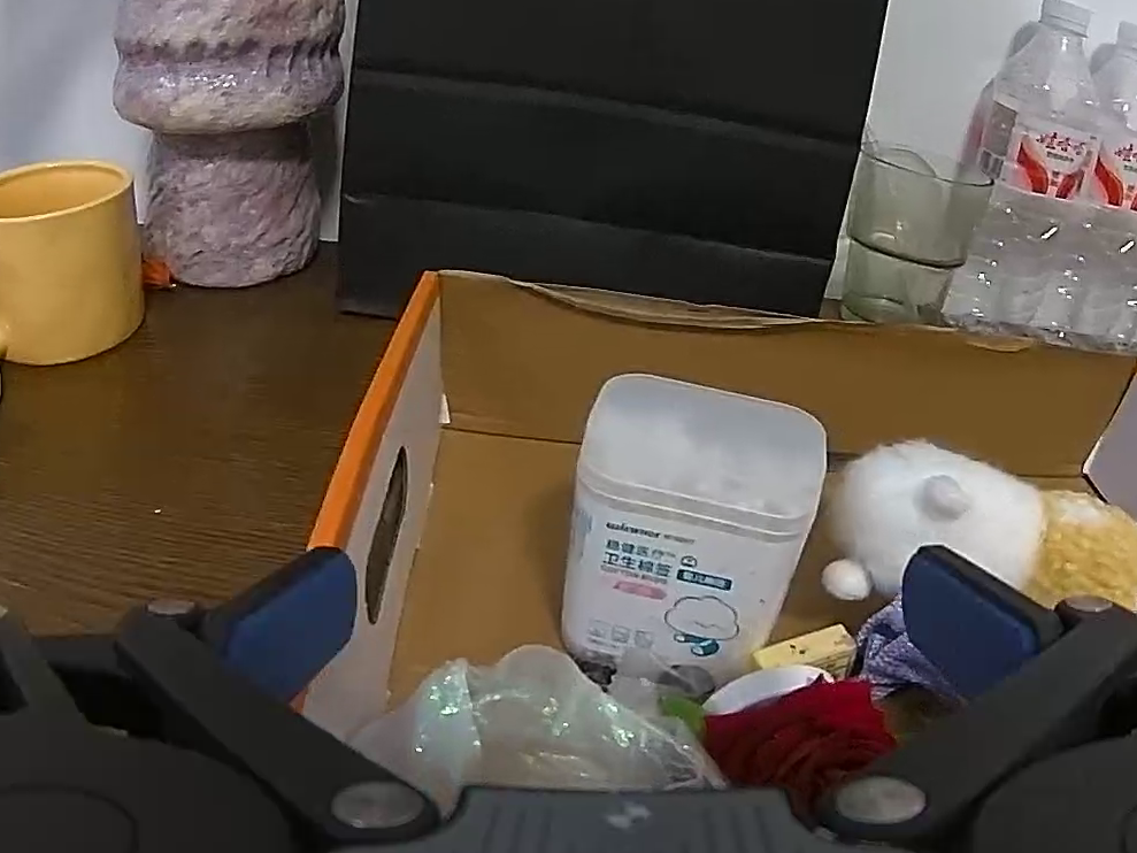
width of the white plastic jar at 694,505? I need it in millimetres. Number only.
Answer: 63
Which is the far one, the orange-rimmed cardboard box at 396,378 or the black paper bag at 637,33?
Answer: black paper bag
How far are the orange-rimmed cardboard box at 396,378 and the yellow mug at 51,263 from each other? I need it in millimetres. Number only.
Answer: 216
